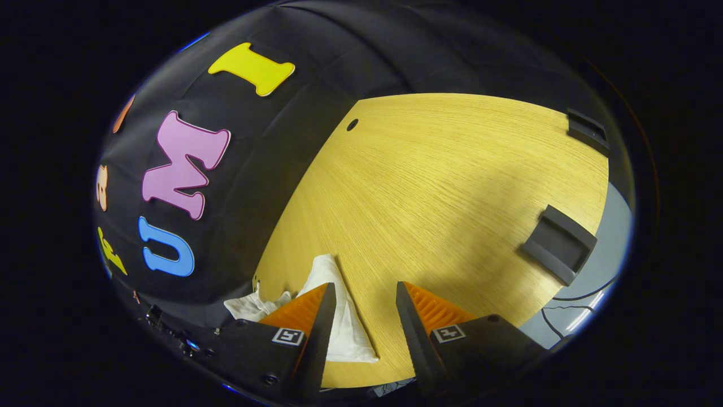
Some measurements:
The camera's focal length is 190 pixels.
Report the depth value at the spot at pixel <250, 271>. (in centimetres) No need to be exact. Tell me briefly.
Its depth is about 73 centimeters.
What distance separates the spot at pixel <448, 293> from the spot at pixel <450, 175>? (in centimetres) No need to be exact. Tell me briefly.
17 centimeters
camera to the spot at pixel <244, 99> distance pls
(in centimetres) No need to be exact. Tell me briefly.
Depth: 38 centimeters.
